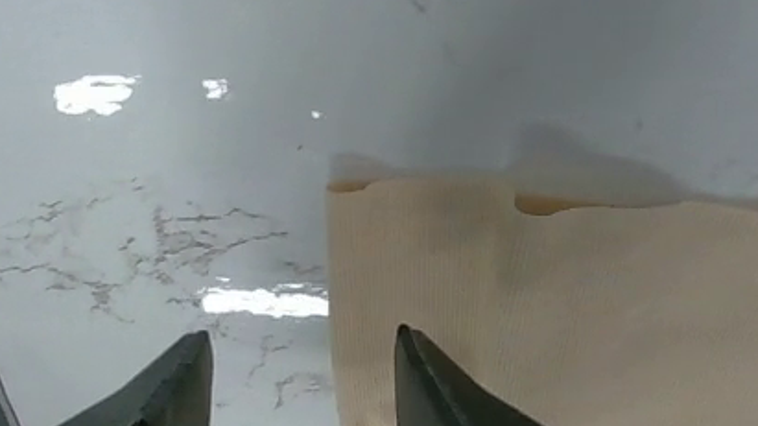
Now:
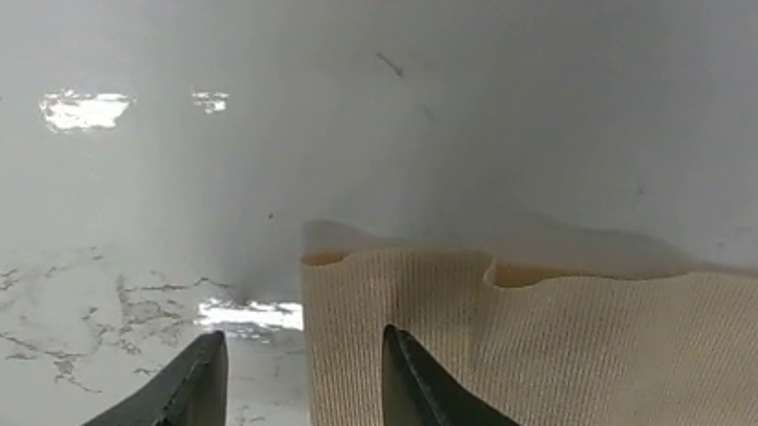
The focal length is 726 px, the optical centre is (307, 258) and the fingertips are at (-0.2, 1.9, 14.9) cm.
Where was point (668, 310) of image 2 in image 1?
[666, 238]
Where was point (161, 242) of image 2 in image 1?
[197, 173]
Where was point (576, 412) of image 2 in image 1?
[585, 337]
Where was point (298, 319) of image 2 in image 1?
[323, 247]
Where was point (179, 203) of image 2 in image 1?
[214, 137]
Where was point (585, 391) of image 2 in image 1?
[592, 317]
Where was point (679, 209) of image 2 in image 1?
[675, 140]
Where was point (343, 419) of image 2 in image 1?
[362, 348]
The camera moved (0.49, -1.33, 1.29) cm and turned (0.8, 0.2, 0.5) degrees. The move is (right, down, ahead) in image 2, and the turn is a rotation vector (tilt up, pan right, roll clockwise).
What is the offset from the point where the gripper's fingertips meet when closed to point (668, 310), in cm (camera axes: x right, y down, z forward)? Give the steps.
In image 1: (666, 238)
Lens distortion: small
Without the rotation = (666, 238) rotated by (-0.8, -0.2, -0.5) degrees = (663, 245)
Shift in y = 245 - 310 = -65 px
Pixels from centre = 245 - 258 = -13 px
Depth = (focal length * move down - pixels from centre * move ahead) / shift = (726 * (-1.33) - (-13) * 1.29) / (-65) = (-965.58 - (-16.77)) / (-65) = -948.81 / (-65) = 14.6 cm
Right of the camera = (x - centre x) * depth / focal length = (668 - 307) * 14.6 / 726 = 7.3 cm
Down from the camera = (y - centre y) * depth / focal length = (310 - 258) * 14.6 / 726 = 1.0 cm
Offset = (right, down, depth) - fingertips = (7.3, 1.0, 14.6) - (-0.2, 1.9, 14.9) = (7.5, -0.9, -0.3) cm
Between the fingers? no
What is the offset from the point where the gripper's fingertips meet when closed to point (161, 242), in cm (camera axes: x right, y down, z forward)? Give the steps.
In image 1: (197, 173)
Lens distortion: small
Without the rotation = (197, 173) rotated by (-0.8, -0.2, -0.5) degrees = (194, 184)
Shift in y = 184 - 242 = -58 px
Pixels from centre = 184 - 258 = -74 px
Depth = (focal length * move down - pixels from centre * move ahead) / shift = (726 * (-1.33) - (-74) * 1.29) / (-58) = (-965.58 - (-95.46)) / (-58) = -870.12 / (-58) = 15.0 cm
Right of the camera = (x - centre x) * depth / focal length = (161 - 307) * 15.0 / 726 = -3.0 cm
Down from the camera = (y - centre y) * depth / focal length = (242 - 258) * 15.0 / 726 = -0.3 cm
Offset = (right, down, depth) - fingertips = (-3.0, -0.3, 15.0) - (-0.2, 1.9, 14.9) = (-2.8, -2.2, 0.1) cm
Between the fingers? no
